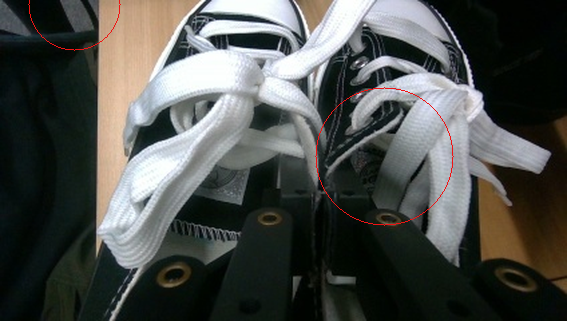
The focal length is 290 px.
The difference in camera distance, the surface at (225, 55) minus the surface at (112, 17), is -240 mm.
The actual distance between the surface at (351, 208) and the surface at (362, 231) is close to 8 mm.
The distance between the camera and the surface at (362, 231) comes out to 73 mm.
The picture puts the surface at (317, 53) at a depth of 93 mm.
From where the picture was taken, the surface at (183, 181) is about 85 mm away.
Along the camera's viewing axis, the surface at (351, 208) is 78 mm out.
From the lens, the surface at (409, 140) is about 90 mm away.
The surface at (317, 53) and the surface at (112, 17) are 328 mm apart.
